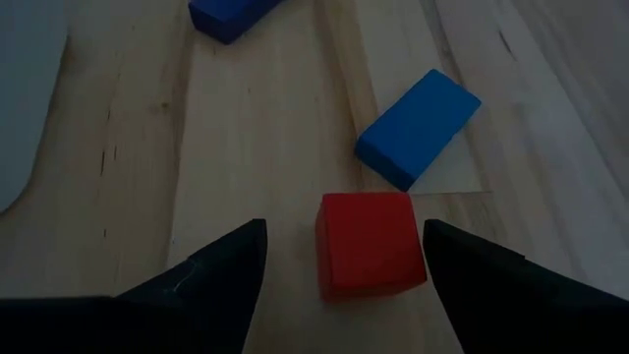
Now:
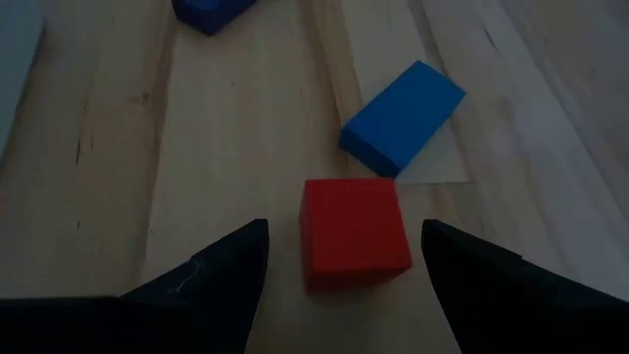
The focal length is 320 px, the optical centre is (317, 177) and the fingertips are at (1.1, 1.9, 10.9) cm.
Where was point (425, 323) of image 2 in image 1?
[436, 334]
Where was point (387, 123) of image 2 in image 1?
[402, 133]
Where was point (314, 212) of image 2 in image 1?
[332, 225]
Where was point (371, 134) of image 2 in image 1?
[385, 145]
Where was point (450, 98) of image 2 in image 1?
[465, 108]
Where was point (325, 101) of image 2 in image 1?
[340, 110]
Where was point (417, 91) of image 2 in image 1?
[432, 101]
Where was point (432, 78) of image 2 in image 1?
[447, 87]
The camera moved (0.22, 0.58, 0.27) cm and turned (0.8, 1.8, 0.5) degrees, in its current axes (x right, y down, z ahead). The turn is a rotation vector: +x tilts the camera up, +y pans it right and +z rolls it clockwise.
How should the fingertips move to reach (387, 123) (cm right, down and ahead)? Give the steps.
Match in image 1: (402, 133)
Lens distortion: small
With the camera's turn undone = (402, 133) rotated by (-0.8, -1.8, -0.5) degrees = (391, 137)
Disparity in y = 137 - 123 = 14 px
Pixels from centre = 137 - 177 = -40 px
Depth = (focal length · move down - pixels from centre · move ahead) / disparity = (320 · 0.58 - (-40) · 0.27) / 14 = (185.6 - (-10.8)) / 14 = 196.4 / 14 = 14.0 cm
Right of the camera = (x - centre x) · depth / focal length = (387 - 317) · 14.0 / 320 = 3.1 cm
Down from the camera = (y - centre y) · depth / focal length = (123 - 177) · 14.0 / 320 = -2.4 cm
From the fingertips = (right, down, depth) - fingertips = (3.1, -2.4, 14.0) - (1.1, 1.9, 10.9) = (2.0, -4.3, 3.1) cm
Between the fingers? no
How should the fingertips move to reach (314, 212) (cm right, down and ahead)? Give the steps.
Match in image 1: (332, 225)
Lens distortion: small
With the camera's turn undone = (332, 225) rotated by (-0.8, -1.8, -0.5) degrees = (322, 229)
Disparity in y = 229 - 212 = 17 px
Pixels from centre = 229 - 177 = 52 px
Depth = (focal length · move down - pixels from centre · move ahead) / disparity = (320 · 0.58 - 52 · 0.27) / 17 = (185.6 - 14.04) / 17 = 171.56 / 17 = 10.1 cm
Right of the camera = (x - centre x) · depth / focal length = (314 - 317) · 10.1 / 320 = -0.1 cm
Down from the camera = (y - centre y) · depth / focal length = (212 - 177) · 10.1 / 320 = 1.1 cm
From the fingertips = (right, down, depth) - fingertips = (-0.1, 1.1, 10.1) - (1.1, 1.9, 10.9) = (-1.2, -0.8, -0.8) cm
Between the fingers? maybe
